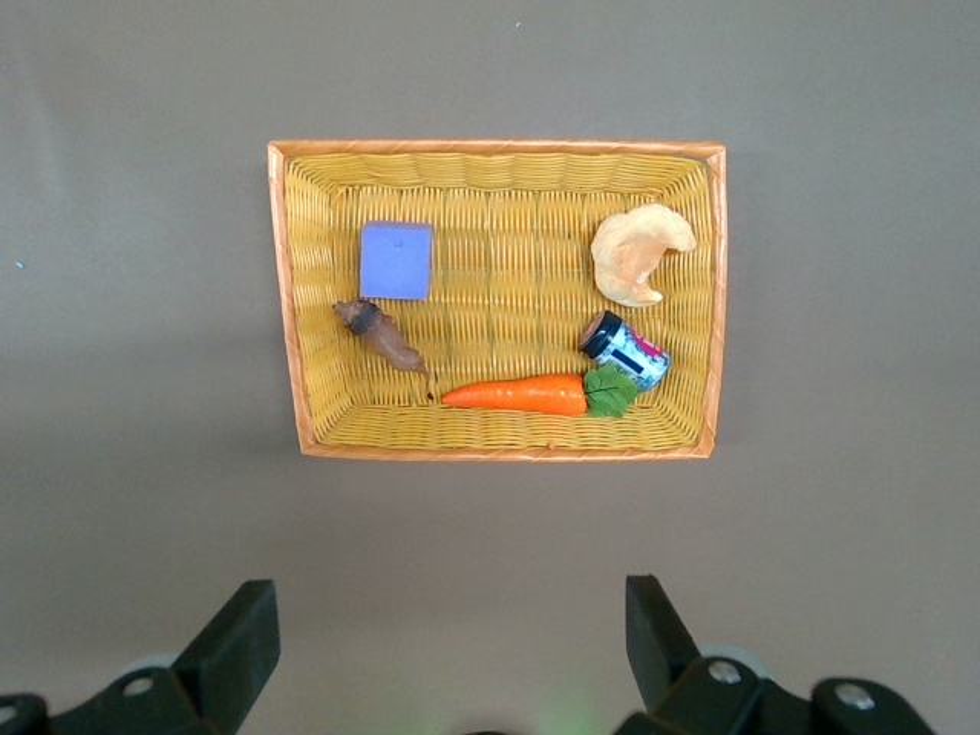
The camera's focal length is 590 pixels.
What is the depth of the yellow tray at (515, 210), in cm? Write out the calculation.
True size ≈ 39.4 cm
Edge pixels: (282, 300), (725, 300)
Apparent size = 725 − 282 = 443 px
Depth = focal length × true size ÷ apparent size = 590 × 39.4 ÷ 443 = 52.5 cm
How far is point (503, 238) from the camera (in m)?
0.57
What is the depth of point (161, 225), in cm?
57.8
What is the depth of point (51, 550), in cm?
64.1
